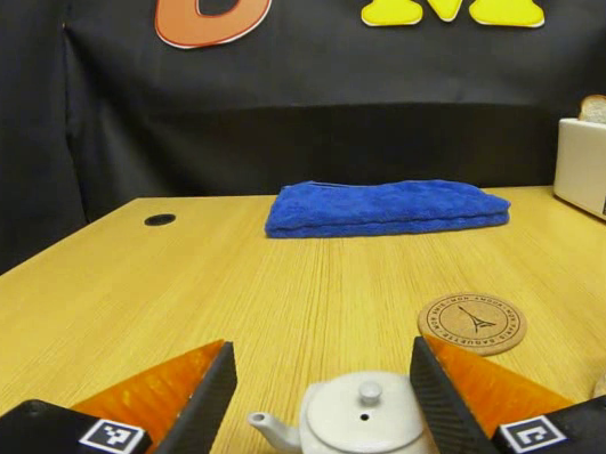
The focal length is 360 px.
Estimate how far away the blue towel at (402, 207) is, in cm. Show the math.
Actual size ≈ 33.1 cm
Edges: (270, 210), (509, 205)
Apparent size = √((509 − 270)² + (210 − 205)²) = 239 px
Distance = focal length × actual size / apparent size = 360 × 33.1 / 239 = 49.9 cm
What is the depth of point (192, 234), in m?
0.49
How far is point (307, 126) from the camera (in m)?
0.63
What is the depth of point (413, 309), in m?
0.29
